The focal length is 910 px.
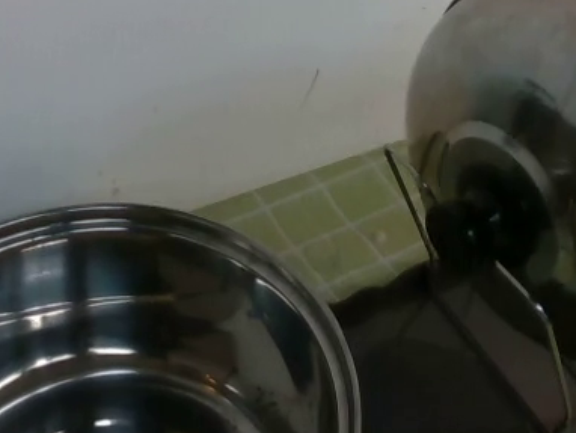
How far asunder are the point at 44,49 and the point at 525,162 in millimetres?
262

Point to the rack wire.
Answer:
[554, 350]

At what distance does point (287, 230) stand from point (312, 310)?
24.3 cm

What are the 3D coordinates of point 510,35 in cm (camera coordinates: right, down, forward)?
(10.8, -8.8, 43.8)

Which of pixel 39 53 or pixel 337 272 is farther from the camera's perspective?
pixel 337 272

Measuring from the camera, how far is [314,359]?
0.446 m

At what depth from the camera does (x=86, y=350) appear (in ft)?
1.717

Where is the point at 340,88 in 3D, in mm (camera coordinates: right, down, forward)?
(36, -90, 634)

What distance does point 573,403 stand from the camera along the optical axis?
1.859 ft

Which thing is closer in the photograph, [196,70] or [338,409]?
[338,409]

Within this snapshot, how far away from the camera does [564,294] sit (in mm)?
460

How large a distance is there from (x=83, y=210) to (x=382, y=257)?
271 mm

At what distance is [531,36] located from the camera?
0.426 meters

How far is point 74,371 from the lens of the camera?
1.731ft

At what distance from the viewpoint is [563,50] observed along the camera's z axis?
0.412 metres

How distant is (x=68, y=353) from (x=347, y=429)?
0.191 meters

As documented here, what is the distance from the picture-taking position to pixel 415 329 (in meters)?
0.610

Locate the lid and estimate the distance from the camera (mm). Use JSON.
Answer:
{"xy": [546, 73], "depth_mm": 421}
